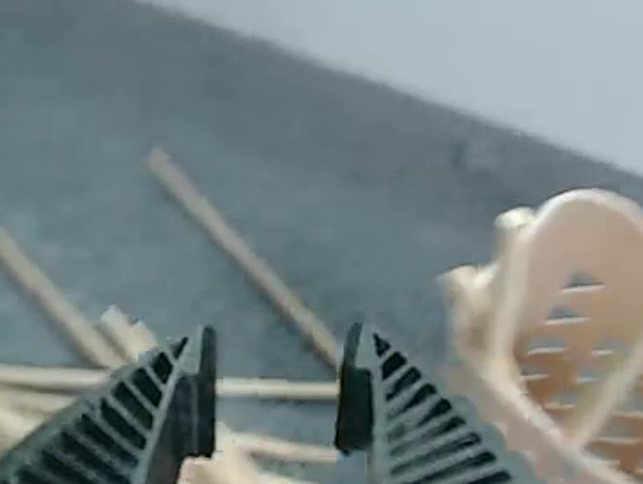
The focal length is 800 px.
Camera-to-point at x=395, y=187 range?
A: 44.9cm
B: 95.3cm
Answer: A
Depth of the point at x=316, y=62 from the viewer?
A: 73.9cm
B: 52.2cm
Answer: B
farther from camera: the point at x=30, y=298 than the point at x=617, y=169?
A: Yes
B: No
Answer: B
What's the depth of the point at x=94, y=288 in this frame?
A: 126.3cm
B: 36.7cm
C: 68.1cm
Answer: B
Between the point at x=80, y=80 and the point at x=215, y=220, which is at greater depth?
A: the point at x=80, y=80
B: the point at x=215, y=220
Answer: A
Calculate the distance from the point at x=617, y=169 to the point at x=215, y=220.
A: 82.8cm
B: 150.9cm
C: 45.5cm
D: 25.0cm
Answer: D
